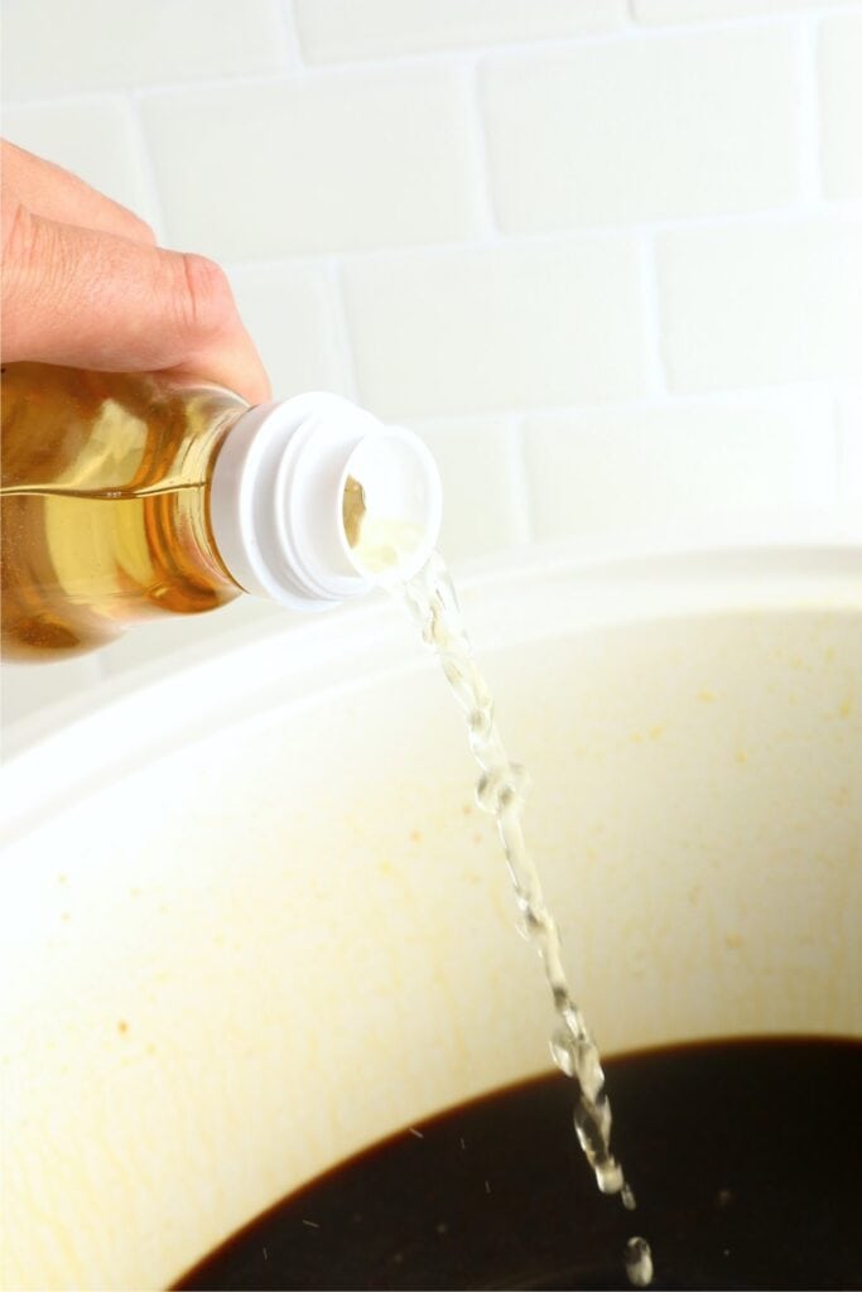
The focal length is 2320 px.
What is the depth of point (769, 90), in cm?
105.3
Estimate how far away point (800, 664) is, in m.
0.930
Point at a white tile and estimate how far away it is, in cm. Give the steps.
Location: (316, 164)
Edges: (158, 172), (468, 154)
Apparent size = √((468 - 158)² + (172 - 154)²) = 311 px
Real size ≈ 14.5 cm
Depth = focal length · real size / apparent size = 2320 · 14.5 / 311 = 108.2 cm
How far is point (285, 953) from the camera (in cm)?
93.7
